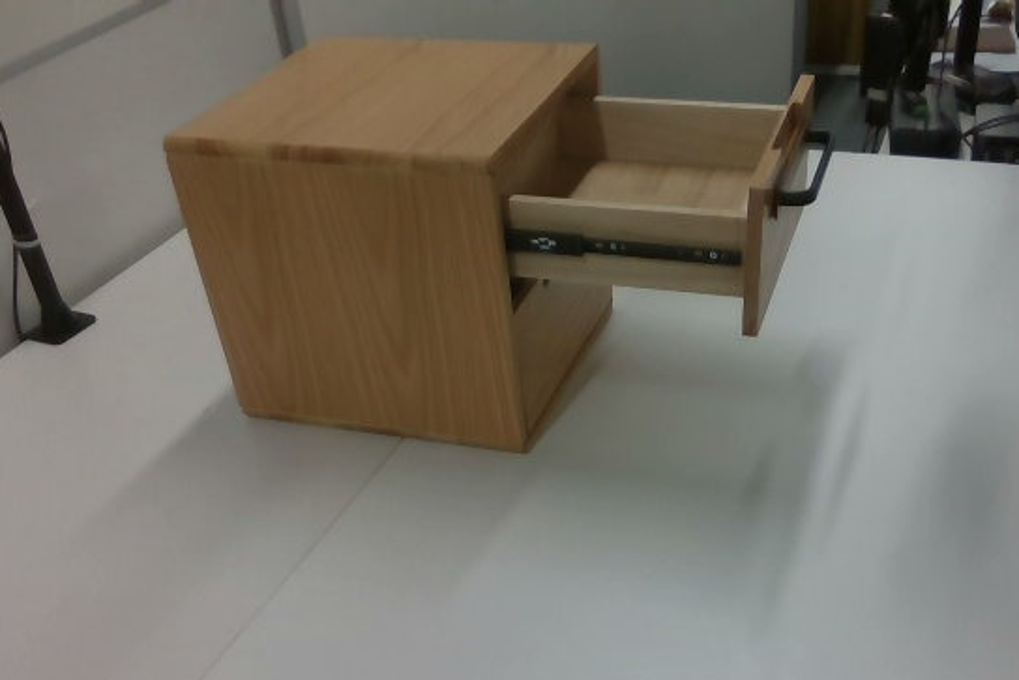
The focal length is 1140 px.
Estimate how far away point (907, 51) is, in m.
1.02
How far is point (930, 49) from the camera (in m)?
1.09
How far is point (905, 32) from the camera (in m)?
1.01
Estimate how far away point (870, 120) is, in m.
1.06
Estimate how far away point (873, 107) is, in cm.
104.6
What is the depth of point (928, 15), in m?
1.04
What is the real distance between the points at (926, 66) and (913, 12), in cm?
10.0
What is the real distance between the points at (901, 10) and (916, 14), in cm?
2.5
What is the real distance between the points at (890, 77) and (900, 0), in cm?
6.4
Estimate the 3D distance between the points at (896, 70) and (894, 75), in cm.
0.5
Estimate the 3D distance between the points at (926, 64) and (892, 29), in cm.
13.2
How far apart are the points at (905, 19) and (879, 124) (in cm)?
9.5
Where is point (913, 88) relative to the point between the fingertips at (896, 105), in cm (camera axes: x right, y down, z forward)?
2.4, -2.4, 2.6
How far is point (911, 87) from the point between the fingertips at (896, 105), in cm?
4.3
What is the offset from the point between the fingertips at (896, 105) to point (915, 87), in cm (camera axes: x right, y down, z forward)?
2.5, -2.6, 2.4
